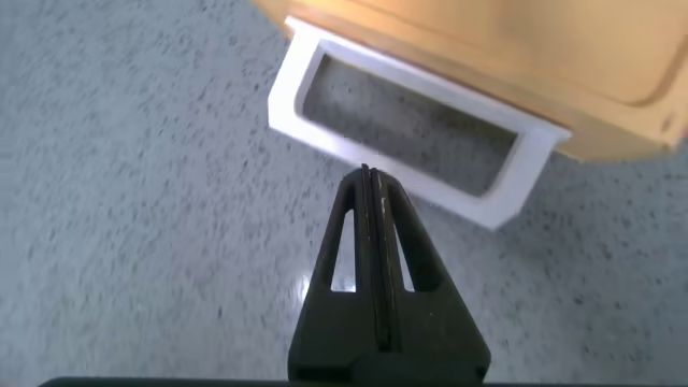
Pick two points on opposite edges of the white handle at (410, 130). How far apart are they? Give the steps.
Actual size ≈ 14.5 cm
Edge pixels: (277, 76), (535, 181)
Apparent size = √((535 − 277)² + (181 − 76)²) = 279 px
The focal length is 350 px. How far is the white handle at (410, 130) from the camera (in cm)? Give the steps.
Depth = focal length × actual size / apparent size = 350 × 14.5 / 279 = 18.2 cm
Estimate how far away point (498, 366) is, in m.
0.215
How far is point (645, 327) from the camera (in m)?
0.199
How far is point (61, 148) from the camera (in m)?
0.276
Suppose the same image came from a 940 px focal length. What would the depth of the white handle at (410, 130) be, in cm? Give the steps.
Depth = focal length × actual size / apparent size = 940 × 14.5 / 279 = 48.9 cm
